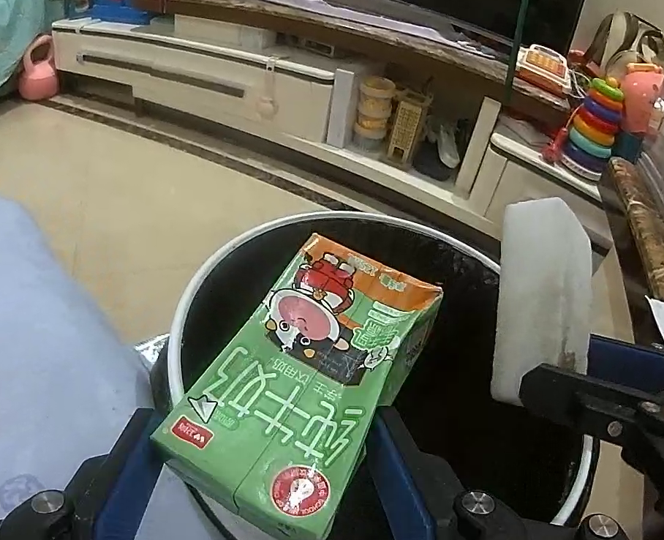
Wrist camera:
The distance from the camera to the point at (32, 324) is 0.185 m.
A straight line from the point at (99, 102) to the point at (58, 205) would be 0.603 m long.
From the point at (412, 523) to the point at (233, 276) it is 0.155 m.
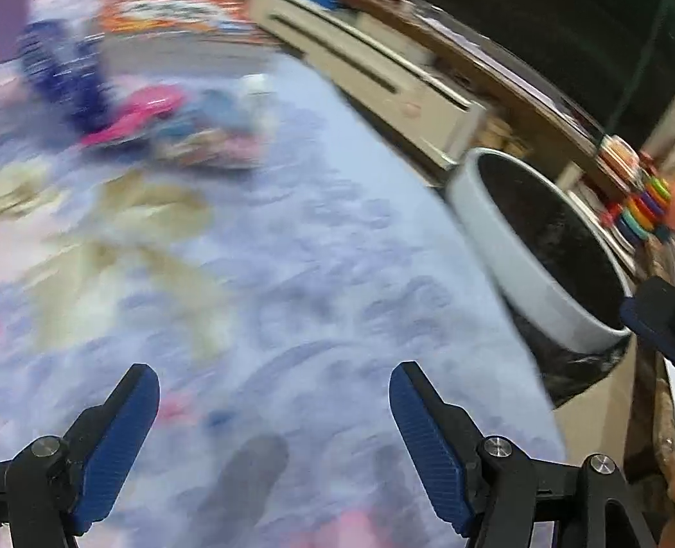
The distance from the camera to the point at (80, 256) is 0.146 m.
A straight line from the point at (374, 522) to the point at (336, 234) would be 0.145 m long.
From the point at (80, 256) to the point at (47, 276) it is 0.018 m.
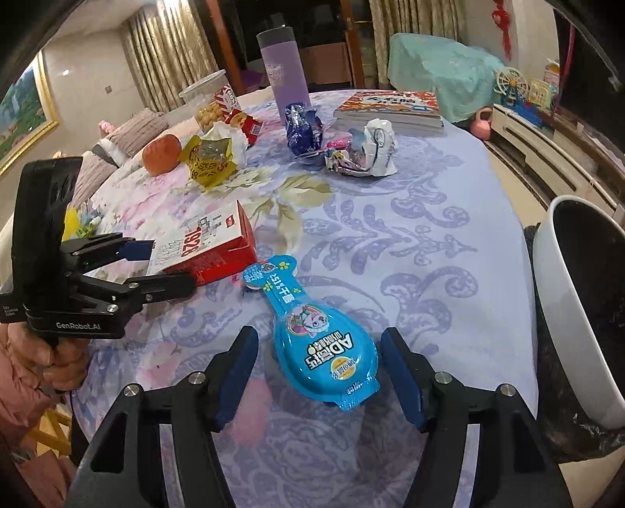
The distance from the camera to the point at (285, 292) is 0.137 m.
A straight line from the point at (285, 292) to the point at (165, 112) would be 3.053 m long.
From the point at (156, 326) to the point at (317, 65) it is 3.794 m.
